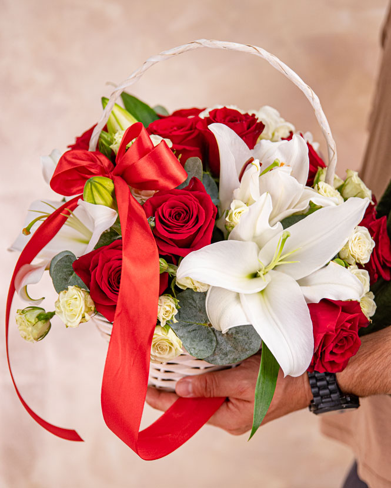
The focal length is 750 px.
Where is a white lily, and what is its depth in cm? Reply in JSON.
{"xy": [277, 277], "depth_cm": 65.0}
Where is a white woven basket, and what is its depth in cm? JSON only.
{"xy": [103, 325], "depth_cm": 71.3}
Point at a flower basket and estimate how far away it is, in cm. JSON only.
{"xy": [200, 253], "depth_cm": 61.5}
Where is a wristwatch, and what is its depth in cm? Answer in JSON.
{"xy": [328, 394], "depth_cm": 75.9}
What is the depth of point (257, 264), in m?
0.651
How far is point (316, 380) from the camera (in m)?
0.761
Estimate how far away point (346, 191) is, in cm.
74.5
